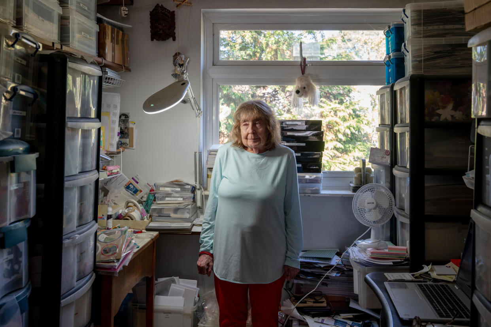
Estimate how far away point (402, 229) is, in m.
1.996
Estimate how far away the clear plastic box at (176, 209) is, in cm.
243.0
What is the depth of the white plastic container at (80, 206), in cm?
145.4
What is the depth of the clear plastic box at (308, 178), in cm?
250.0
